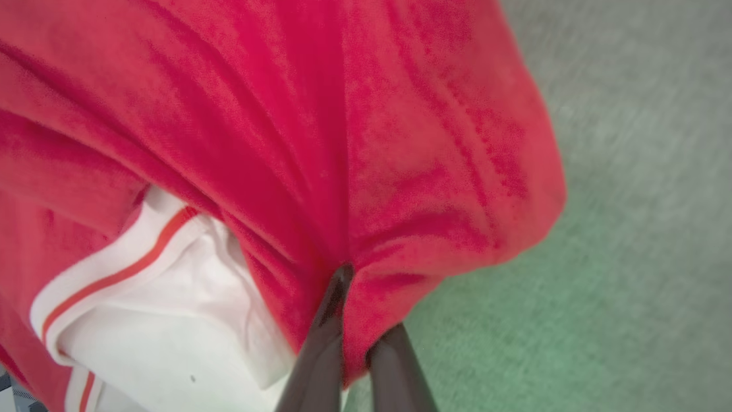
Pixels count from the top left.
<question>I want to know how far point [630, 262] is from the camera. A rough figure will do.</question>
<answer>Around 9 centimeters.</answer>
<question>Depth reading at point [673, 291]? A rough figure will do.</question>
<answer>Around 9 centimeters.</answer>
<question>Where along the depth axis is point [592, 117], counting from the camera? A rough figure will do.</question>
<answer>Around 9 centimeters.</answer>
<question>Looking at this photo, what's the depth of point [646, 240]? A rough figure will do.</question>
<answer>Around 9 centimeters.</answer>
